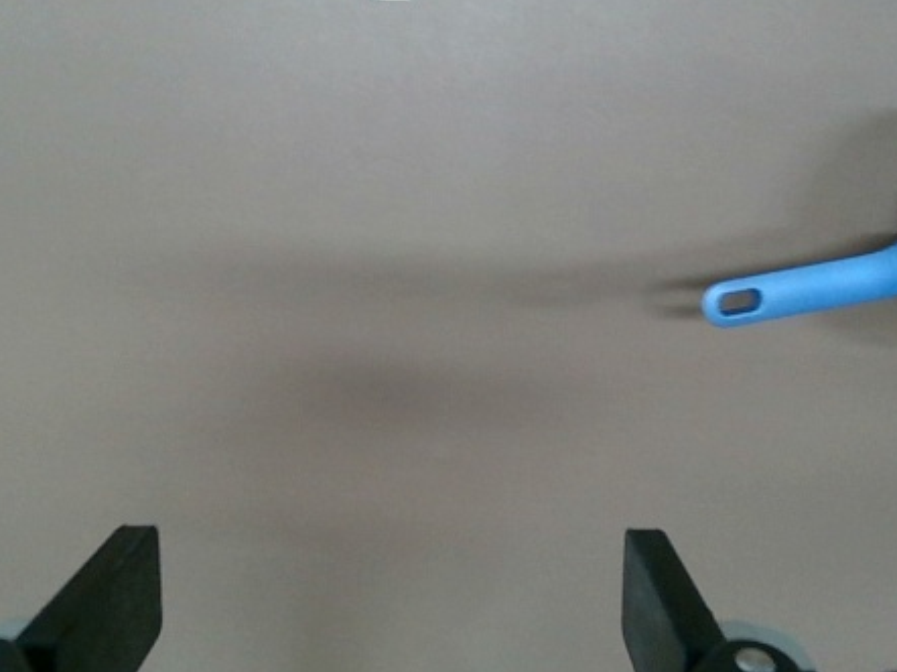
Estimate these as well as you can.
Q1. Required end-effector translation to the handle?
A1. Approximately 9.5 inches to the right, 0.4 inches up and 12.5 inches forward.

